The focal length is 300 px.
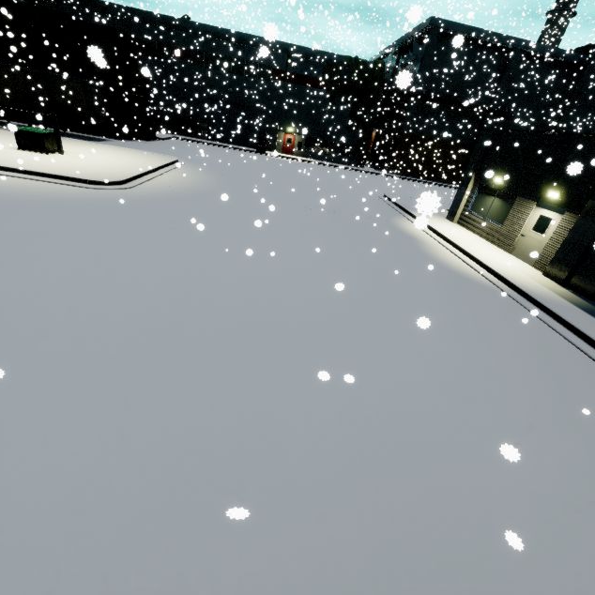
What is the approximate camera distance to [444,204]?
2408 centimetres

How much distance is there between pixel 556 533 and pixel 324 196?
738 inches

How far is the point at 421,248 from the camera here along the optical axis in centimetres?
1322

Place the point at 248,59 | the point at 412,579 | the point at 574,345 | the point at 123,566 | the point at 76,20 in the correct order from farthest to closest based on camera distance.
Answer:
1. the point at 248,59
2. the point at 76,20
3. the point at 574,345
4. the point at 412,579
5. the point at 123,566

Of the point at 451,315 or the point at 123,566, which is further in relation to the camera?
the point at 451,315

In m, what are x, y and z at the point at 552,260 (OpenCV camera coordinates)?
(9.78, -1.41, 11.56)

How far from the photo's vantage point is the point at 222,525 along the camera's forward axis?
3.13 m

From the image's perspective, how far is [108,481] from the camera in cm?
329

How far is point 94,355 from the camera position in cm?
483

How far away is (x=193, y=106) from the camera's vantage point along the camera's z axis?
35.3 m

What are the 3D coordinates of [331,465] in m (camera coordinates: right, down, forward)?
(0.45, 2.19, 3.89)

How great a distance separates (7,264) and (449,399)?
31.5ft

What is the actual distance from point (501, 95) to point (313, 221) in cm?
3864

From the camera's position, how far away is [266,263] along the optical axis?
357 inches

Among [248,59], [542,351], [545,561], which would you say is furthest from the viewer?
[248,59]

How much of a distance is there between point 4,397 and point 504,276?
13461 mm

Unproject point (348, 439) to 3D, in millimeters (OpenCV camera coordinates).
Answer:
(727, 2022, 4260)

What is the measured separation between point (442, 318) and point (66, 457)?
7.97 m

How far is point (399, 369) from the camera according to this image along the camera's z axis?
5797mm

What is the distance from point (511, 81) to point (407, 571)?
50.0 m

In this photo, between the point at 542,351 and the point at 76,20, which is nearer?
the point at 542,351

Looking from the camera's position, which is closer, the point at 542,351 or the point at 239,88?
the point at 542,351

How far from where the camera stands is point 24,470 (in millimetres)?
3244
